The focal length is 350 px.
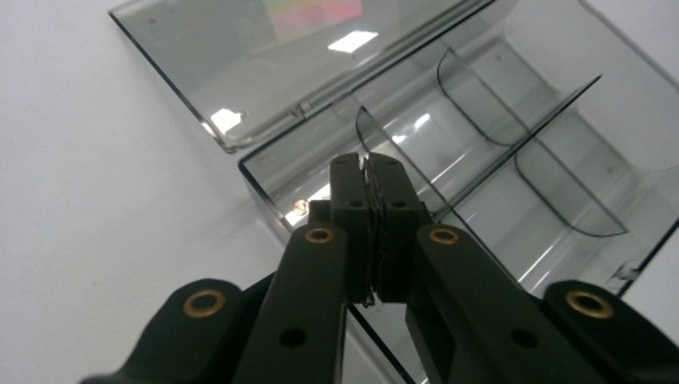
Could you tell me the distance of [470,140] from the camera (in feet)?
0.615

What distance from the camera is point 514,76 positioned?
0.669 feet

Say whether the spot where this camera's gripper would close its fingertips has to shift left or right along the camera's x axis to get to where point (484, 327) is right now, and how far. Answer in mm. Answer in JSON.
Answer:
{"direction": "right", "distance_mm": 17}

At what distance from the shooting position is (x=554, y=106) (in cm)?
19.9

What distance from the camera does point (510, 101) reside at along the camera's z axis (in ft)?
0.649

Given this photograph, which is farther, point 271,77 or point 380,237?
point 271,77

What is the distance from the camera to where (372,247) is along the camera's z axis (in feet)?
0.290

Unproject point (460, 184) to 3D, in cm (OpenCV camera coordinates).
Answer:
(6.2, -0.4, 17.8)

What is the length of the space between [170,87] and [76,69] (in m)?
0.047

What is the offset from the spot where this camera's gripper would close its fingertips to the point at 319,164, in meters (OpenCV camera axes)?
(-0.014, -0.009, 0.060)

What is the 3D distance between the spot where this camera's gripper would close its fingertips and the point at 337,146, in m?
0.065

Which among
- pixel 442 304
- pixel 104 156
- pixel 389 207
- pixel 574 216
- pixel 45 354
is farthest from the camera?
pixel 574 216

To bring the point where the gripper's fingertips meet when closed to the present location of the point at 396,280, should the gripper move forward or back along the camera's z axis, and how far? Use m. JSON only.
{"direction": "back", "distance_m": 0.019}

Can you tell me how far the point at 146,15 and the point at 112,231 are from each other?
0.115 m

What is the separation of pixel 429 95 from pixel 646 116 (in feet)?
0.353

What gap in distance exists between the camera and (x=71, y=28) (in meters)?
0.179

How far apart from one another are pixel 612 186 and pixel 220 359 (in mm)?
221

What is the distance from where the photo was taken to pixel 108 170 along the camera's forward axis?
15.9 cm

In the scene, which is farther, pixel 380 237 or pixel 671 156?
pixel 671 156

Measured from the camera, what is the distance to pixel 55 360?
133 mm

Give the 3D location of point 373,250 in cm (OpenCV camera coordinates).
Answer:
(0.9, 1.5, 8.9)

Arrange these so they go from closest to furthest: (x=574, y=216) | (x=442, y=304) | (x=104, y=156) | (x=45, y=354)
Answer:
(x=442, y=304) < (x=45, y=354) < (x=104, y=156) < (x=574, y=216)

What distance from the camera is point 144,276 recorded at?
5.78 inches

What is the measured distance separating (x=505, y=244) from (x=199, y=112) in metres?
0.164

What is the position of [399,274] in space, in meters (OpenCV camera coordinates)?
(0.015, 0.021, 0.088)

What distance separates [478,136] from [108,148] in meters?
0.186

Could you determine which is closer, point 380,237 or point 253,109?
point 380,237
